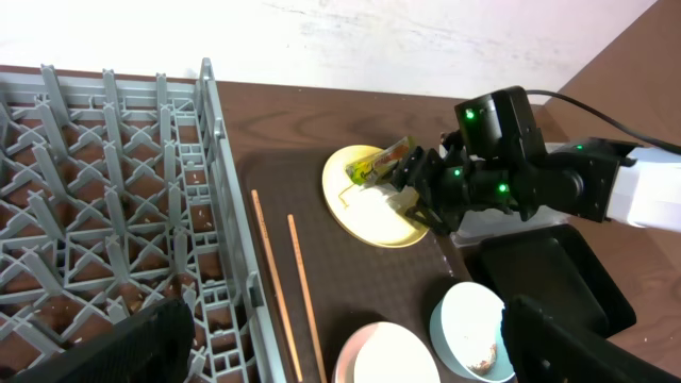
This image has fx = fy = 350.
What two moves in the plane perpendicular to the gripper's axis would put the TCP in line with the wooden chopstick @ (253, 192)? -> 4.7 inches left, 5.2 inches down.
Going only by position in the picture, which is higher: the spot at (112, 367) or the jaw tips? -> The jaw tips.
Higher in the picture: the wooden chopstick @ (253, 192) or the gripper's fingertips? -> The wooden chopstick @ (253, 192).
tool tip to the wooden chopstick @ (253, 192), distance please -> Around 15.3 inches.
